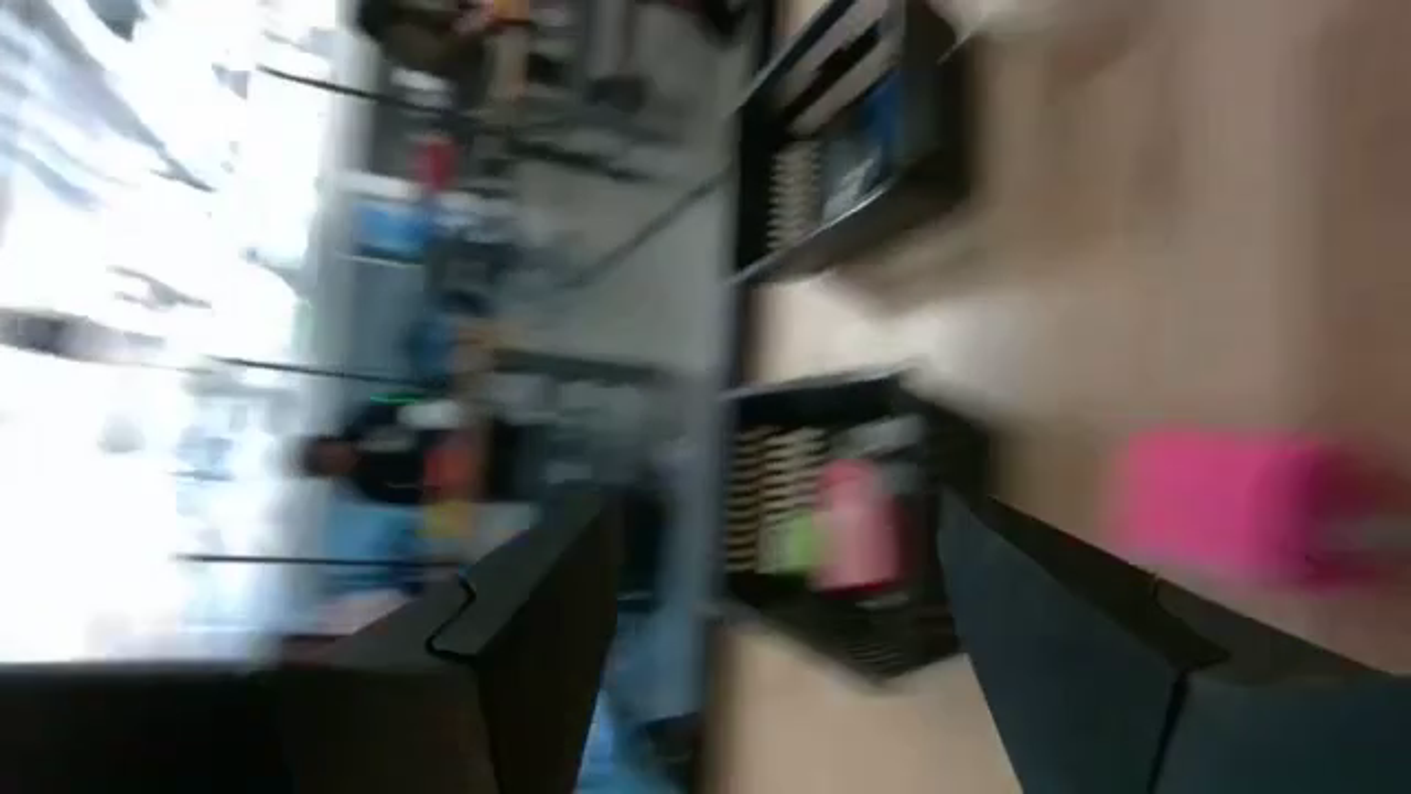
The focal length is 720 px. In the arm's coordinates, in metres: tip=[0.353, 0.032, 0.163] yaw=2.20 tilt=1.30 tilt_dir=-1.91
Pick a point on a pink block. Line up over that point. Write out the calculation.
Pink block: at (1235, 506)
Where the gripper would land: (1337, 635)
Gap right in the image ≈ 0.008 m, ignoring height (the point only appears left of the landing spot because of the viewpoint)
Gap up in the image ≈ 0.023 m
Image right, in the arm's axes = (cos(yaw), sin(yaw)) = (cos(2.20), sin(2.20)) = (-0.589, 0.808)
Image up, in the arm's axes = (-sin(yaw), cos(yaw)) = (-0.808, -0.589)
Move = gap right * image right + gap up * image up = 0.008 * (-0.589, 0.808) + 0.023 * (-0.808, -0.589) = (-0.023, -0.007) m
Target = tip + move = (0.353, 0.032) + (-0.023, -0.007) = (0.330, 0.025) m
Distance to move = sqrt((-0.023)^2 + (-0.007)^2) = 0.024 m
Lined up before the move (within 0.02 m)? 0.024 >= 0.02, so no
